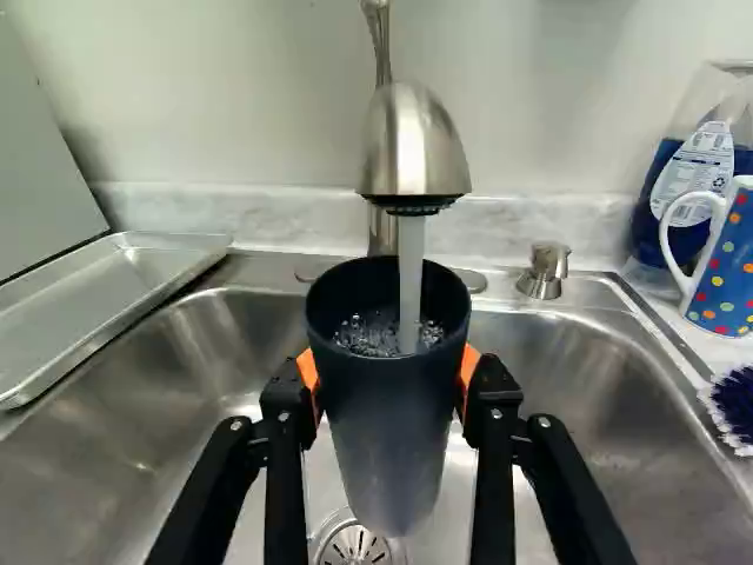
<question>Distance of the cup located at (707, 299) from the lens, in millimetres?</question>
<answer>Around 281 millimetres</answer>
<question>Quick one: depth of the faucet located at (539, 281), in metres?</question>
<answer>Around 0.342 metres</answer>
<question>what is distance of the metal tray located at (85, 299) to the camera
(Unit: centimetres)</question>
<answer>Around 36.4 centimetres</answer>
